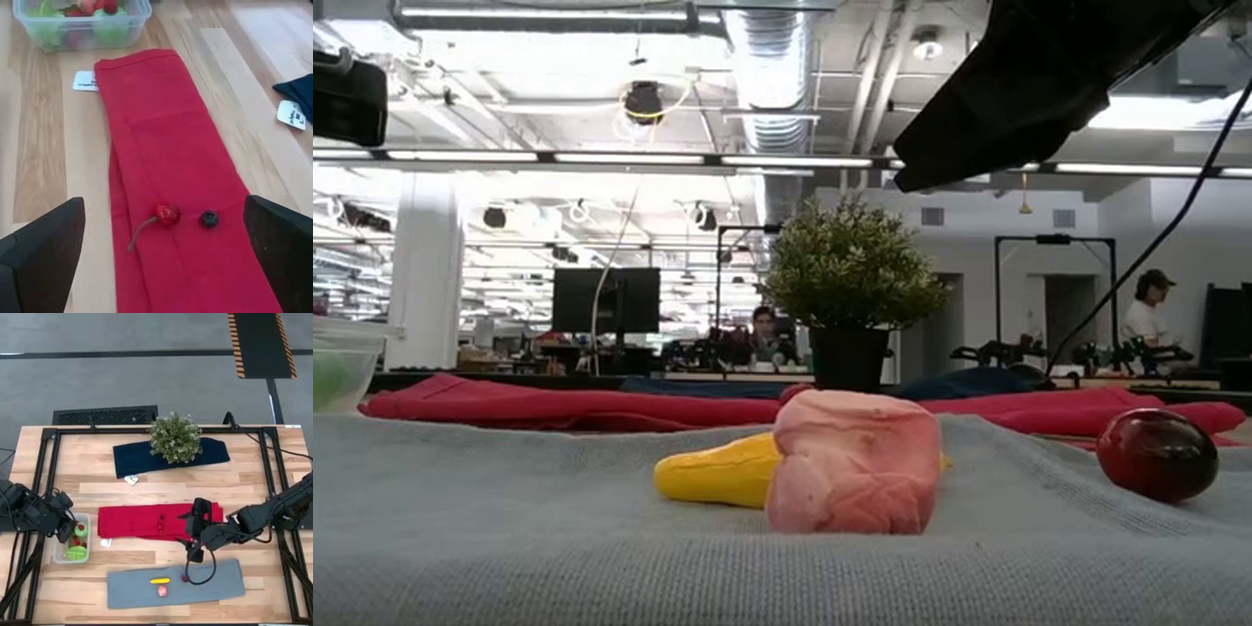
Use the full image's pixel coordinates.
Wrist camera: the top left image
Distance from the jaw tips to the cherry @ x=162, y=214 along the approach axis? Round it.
11 cm more.
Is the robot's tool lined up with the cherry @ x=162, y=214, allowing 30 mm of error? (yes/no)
no
